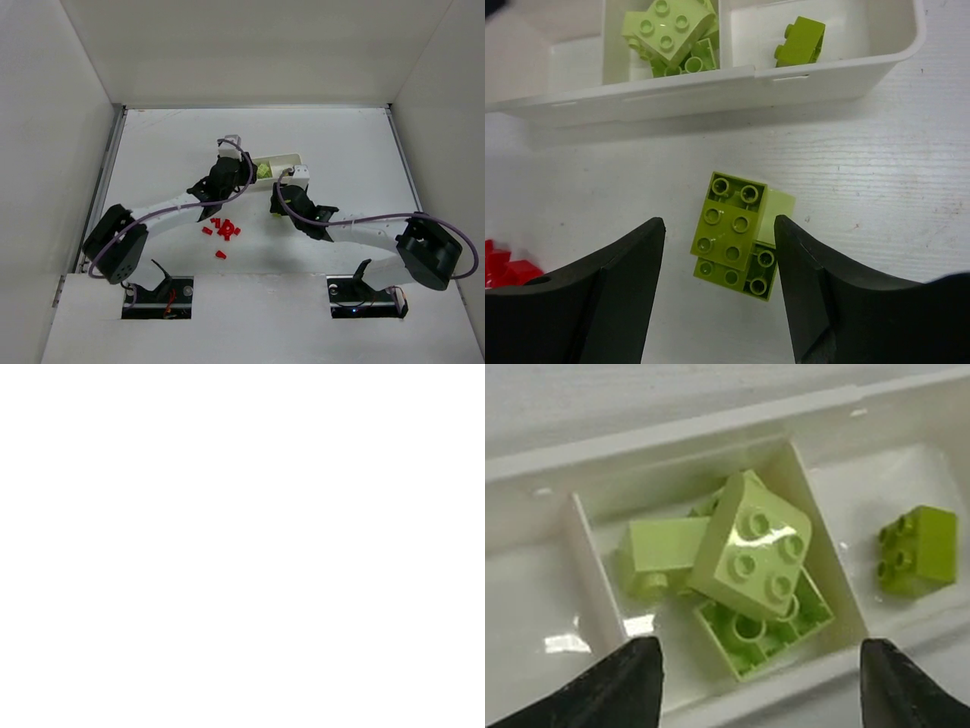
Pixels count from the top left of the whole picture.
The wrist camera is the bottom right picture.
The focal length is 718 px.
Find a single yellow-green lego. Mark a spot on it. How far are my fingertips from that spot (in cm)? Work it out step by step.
Where the fingertips would meet: at (770, 653), depth ~ 14.9 cm
Single yellow-green lego: at (917, 549), depth ~ 29.6 cm
Ahead = object depth - fingertip depth = 29.6 - 14.9 = 14.7 cm
Right of the fingertips ~ 5.5 cm
Down from the fingertips ~ -2.7 cm
Straight-line distance = sqrt(ahead**2 + right**2 + down**2) = sqrt(14.7**2 + 5.5**2 + (-2.7)**2) = 15.9 cm
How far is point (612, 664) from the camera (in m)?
0.128
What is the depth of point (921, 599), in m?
0.327
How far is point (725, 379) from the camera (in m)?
0.323
